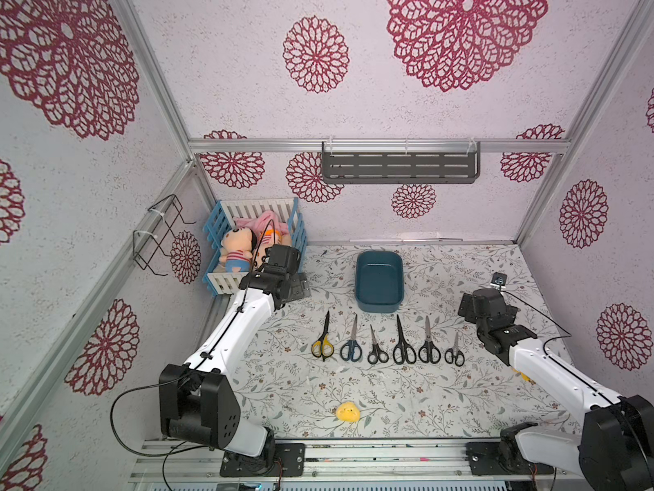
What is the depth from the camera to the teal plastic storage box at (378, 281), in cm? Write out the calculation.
Opposite edges: (354, 281), (403, 281)
Actual size ≈ 17.6 cm
Size in pixels = 403 - 354 = 49 px
Focal length ≈ 300 px
Depth = focal length · actual size / size in pixels = 300 · 17.6 / 49 = 107.8 cm
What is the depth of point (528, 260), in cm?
123.2
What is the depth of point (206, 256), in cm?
106.9
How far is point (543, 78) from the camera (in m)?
0.840
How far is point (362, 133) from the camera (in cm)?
95.2
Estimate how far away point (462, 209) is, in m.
1.188
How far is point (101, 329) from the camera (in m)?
0.658
